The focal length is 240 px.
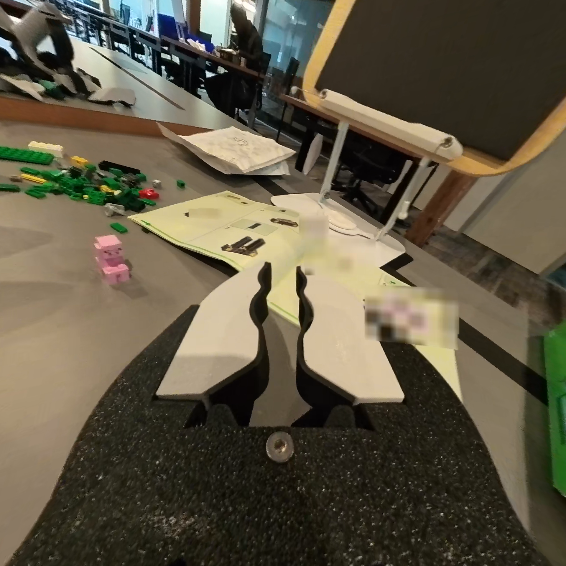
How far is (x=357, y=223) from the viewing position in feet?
1.490

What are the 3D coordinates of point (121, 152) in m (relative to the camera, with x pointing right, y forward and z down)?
(-0.272, 0.400, -0.220)

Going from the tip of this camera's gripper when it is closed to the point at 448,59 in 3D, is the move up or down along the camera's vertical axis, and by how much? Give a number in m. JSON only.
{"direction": "up", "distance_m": 0.245}

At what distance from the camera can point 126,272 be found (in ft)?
0.665

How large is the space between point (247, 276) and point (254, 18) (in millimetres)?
6532

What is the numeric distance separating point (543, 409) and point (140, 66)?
157.2 cm

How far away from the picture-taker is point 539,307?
6.776 feet

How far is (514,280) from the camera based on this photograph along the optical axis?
2.391 meters

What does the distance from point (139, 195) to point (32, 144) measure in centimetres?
15.9

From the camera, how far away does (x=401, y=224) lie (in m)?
2.698

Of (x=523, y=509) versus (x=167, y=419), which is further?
(x=523, y=509)

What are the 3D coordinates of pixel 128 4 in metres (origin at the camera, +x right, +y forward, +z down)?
(-2.878, 4.412, -5.168)

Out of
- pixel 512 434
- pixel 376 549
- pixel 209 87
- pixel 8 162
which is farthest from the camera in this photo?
pixel 209 87

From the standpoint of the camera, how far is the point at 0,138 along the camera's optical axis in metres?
0.321

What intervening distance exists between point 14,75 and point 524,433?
789mm

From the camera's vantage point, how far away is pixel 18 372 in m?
0.139

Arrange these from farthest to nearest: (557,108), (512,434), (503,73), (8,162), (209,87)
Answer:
(209,87) → (8,162) → (503,73) → (557,108) → (512,434)

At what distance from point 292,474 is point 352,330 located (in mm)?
48

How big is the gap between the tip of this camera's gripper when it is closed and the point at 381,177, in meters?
2.511

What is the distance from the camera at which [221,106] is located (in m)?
3.071

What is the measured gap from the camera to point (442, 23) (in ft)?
0.896

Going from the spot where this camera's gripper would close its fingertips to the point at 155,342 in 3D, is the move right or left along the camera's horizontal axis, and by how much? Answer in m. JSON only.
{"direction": "left", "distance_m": 0.042}

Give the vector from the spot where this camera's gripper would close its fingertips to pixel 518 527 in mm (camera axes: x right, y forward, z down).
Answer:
(42, -101, 54)

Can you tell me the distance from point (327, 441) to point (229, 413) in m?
0.024

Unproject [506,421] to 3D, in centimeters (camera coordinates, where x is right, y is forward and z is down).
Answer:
(19.9, 21.2, 12.4)

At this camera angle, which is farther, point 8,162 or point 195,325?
point 8,162

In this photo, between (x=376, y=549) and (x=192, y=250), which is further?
(x=192, y=250)
